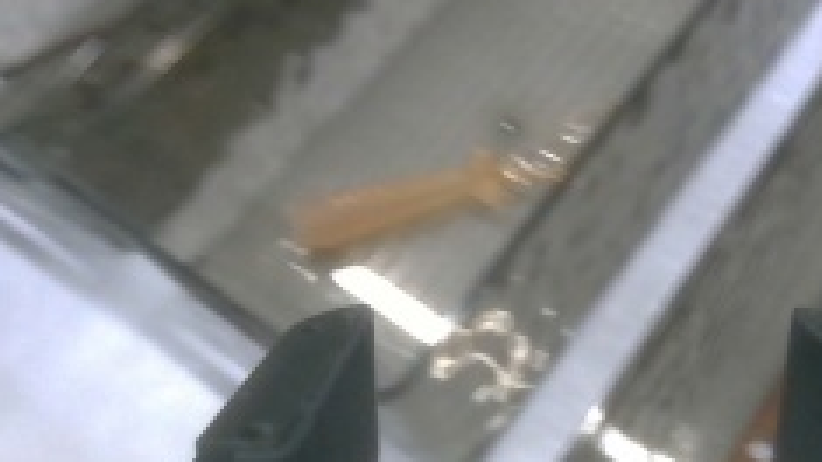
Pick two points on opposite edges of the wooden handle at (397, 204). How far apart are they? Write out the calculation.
Real size ≈ 8.0 cm
Endpoints: (296, 233), (501, 175)
Apparent size = √((501 - 296)² + (233 - 175)²) = 213 px
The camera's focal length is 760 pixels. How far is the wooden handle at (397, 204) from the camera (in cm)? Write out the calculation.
Distance = focal length · real size / apparent size = 760 · 8.0 / 213 = 28.5 cm
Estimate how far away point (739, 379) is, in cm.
24.3
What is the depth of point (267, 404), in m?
0.075
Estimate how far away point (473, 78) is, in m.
0.327
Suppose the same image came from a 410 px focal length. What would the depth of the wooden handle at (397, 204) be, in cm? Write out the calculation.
Distance = focal length · real size / apparent size = 410 · 8.0 / 213 = 15.4 cm
